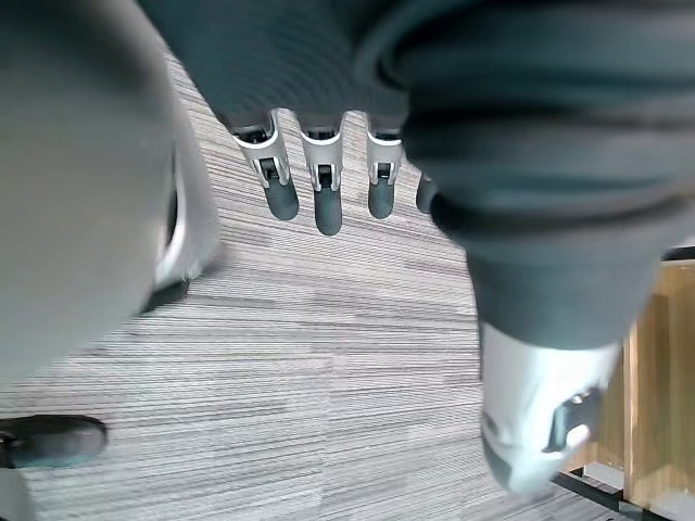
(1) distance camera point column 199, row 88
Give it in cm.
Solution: Looks like 8.3 centimeters.
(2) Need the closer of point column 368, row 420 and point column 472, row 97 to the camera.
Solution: Pretty sure it's point column 472, row 97.
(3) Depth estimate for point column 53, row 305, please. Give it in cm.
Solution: Somewhere near 12.7 centimeters.
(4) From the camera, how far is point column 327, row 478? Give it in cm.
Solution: Looks like 64.0 centimeters.
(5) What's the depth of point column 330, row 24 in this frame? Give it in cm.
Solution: Looks like 5.9 centimeters.
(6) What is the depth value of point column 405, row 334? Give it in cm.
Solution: Somewhere near 75.1 centimeters.
